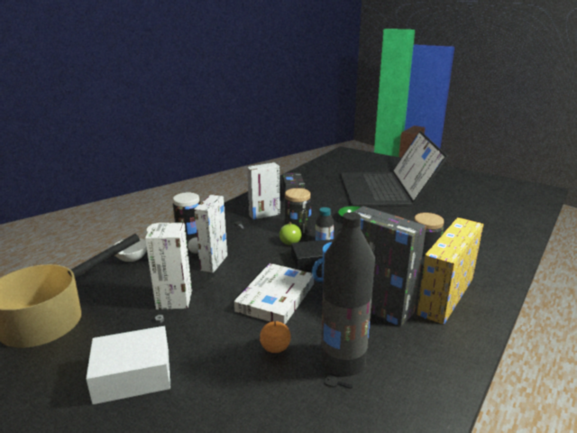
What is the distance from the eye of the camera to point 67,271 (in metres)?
1.035

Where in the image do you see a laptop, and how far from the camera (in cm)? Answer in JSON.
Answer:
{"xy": [398, 180], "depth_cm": 174.6}

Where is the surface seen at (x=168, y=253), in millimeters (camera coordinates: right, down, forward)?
(-258, 78, 992)

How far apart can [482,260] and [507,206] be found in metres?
0.418

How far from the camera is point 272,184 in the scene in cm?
145.9

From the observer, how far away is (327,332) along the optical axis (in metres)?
0.842

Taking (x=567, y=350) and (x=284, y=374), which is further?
(x=567, y=350)

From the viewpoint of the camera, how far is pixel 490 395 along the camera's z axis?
1.984 m

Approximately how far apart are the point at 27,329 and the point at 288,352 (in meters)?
0.523

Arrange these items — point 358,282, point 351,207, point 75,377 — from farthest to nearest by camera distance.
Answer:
point 351,207 > point 75,377 > point 358,282

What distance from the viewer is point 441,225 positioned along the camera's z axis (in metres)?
1.236

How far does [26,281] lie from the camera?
3.428 feet

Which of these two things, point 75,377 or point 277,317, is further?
point 277,317

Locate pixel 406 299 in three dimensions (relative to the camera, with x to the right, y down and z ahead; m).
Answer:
(0.247, 0.173, 0.970)

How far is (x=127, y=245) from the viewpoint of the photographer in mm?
1100

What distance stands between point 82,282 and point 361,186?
0.998 metres

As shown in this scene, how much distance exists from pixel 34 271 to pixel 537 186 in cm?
167.2

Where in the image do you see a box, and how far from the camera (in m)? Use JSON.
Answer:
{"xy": [393, 262], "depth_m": 0.950}

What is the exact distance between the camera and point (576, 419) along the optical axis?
187.2 cm
